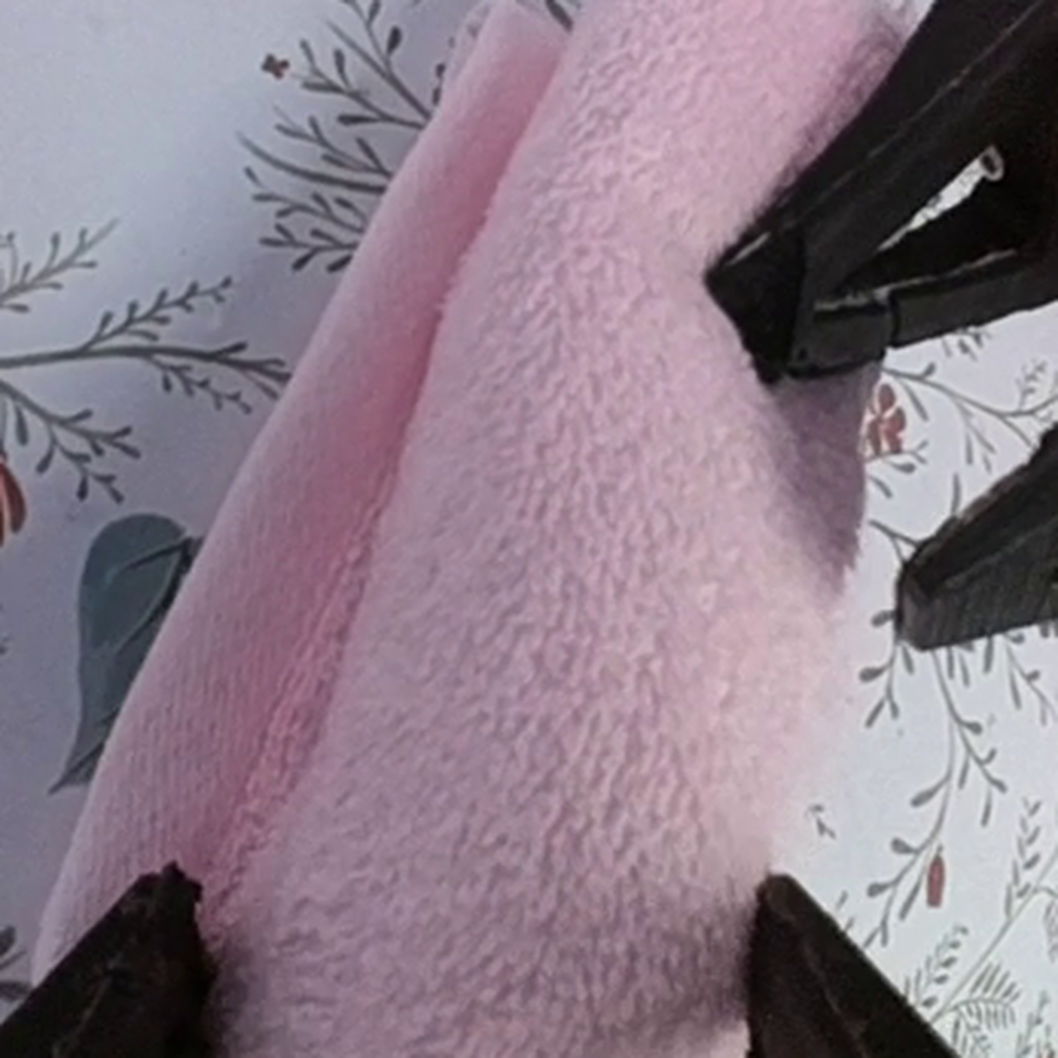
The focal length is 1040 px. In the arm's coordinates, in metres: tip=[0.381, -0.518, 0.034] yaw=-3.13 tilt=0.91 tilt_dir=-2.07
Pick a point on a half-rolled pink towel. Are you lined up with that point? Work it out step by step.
Half-rolled pink towel: pixel (556, 690)
Going straight down, the gripper lands at: (461, 927)
Gap right in the picture: about -0.003 m
Gap up in the picture: about 0.023 m
Picture right, in the arm's axes = (cos(yaw), sin(yaw)) = (cos(-3.13), sin(-3.13)) = (-1.000, -0.012)
Picture up, in the arm's axes = (-sin(yaw), cos(yaw)) = (0.012, -1.000)
Move = gap right * picture right + gap up * picture up = -0.003 * (-1.000, -0.012) + 0.023 * (0.012, -1.000) = (0.003, -0.023) m
Goal = tip + move = (0.381, -0.518) + (0.003, -0.023) = (0.384, -0.541) m
Distance to move = sqrt(0.003^2 + (-0.023)^2) = 0.023 m
Lined up (within 0.02 m)? 0.023 >= 0.02, so no
